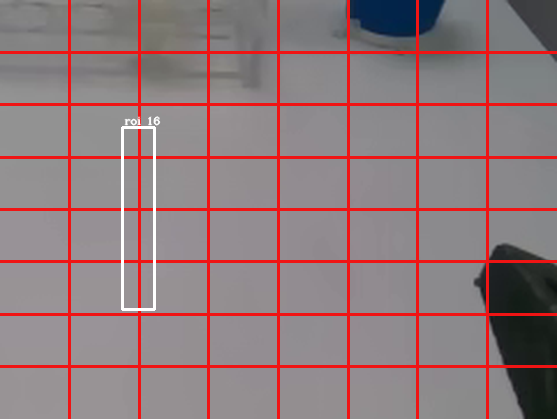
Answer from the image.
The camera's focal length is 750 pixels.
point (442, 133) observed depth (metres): 0.443
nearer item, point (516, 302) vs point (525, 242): point (516, 302)
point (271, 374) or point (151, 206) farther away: point (151, 206)
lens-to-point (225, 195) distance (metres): 0.370
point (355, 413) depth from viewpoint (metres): 0.280
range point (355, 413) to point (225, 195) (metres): 0.133
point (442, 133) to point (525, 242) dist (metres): 0.092
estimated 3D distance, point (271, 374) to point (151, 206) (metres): 0.109
